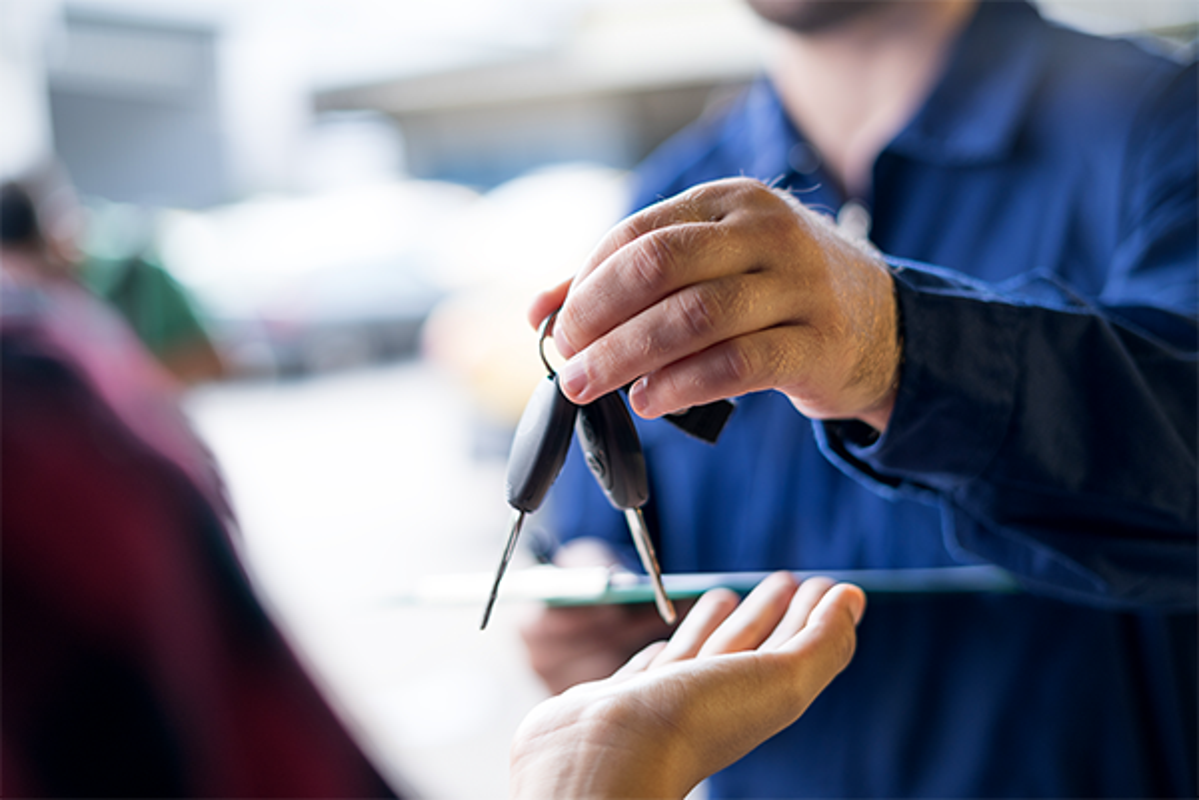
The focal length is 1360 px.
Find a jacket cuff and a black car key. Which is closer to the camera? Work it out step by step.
Jacket cuff: pixel (938, 389), depth ≈ 51.8 cm
Black car key: pixel (536, 461), depth ≈ 46.5 cm
Depths: 46.5 < 51.8
Closer to the camera: black car key
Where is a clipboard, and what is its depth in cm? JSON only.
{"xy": [682, 583], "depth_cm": 53.1}
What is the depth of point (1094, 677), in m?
0.689
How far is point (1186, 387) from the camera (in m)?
0.572
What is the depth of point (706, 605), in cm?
51.5
